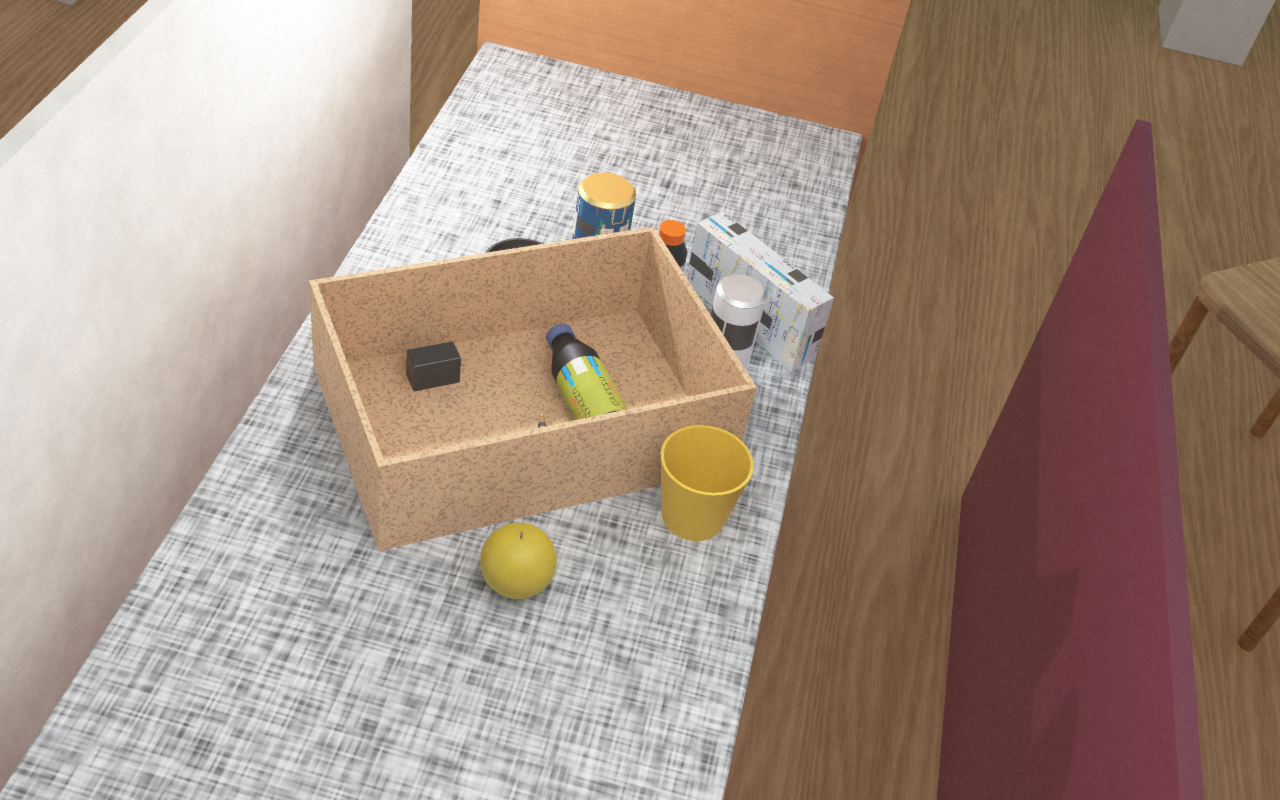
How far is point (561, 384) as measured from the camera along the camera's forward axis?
1422mm

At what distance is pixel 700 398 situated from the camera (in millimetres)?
1312

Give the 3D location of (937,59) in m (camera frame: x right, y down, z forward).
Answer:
(0.755, -0.864, 3.430)

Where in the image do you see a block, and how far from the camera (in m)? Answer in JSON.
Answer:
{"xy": [433, 366], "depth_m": 1.413}

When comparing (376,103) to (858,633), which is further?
(858,633)

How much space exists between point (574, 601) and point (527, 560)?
7.7 centimetres

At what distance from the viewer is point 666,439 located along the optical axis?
131.4 centimetres

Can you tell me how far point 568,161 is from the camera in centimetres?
176.2

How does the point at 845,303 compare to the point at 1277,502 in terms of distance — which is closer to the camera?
the point at 1277,502

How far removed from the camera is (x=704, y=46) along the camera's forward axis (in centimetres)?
186.7

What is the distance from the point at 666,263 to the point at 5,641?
2.464 feet

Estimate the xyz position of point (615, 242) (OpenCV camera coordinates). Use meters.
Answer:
(-0.027, -0.172, 1.477)

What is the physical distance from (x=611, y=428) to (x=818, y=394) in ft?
4.14

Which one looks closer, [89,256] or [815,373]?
[89,256]

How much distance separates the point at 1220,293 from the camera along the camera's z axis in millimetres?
2107

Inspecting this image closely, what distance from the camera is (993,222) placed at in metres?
2.96

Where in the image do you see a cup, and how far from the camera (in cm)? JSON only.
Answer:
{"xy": [704, 471], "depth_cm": 136.4}

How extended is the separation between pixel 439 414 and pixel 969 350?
1.50 meters

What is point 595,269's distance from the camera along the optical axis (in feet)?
4.90
